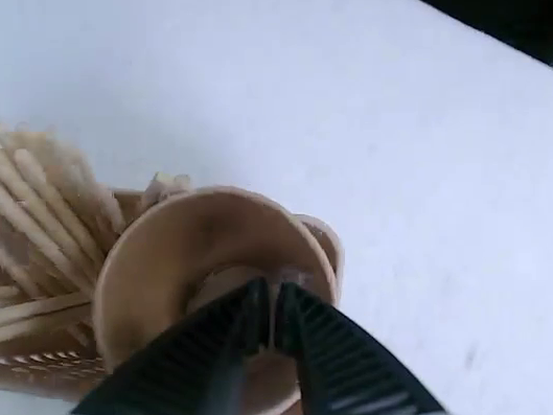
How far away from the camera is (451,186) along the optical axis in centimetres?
34.3

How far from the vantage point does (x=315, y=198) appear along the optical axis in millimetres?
337

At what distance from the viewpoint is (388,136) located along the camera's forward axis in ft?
1.149

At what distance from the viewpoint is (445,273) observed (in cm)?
32.8

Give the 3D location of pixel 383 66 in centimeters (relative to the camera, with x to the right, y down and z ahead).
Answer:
(8.2, -10.8, 36.3)

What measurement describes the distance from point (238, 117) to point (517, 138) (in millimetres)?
210

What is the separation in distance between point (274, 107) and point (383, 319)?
0.172 m

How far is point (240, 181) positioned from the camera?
33.7cm

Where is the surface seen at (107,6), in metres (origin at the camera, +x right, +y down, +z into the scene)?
(-0.128, -0.152, 0.366)

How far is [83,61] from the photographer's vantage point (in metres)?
0.355

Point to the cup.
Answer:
(181, 253)

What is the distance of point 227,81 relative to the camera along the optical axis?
35.6 centimetres

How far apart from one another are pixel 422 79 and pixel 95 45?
0.248 meters

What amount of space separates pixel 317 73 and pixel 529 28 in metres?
0.405

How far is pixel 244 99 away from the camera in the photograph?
352mm
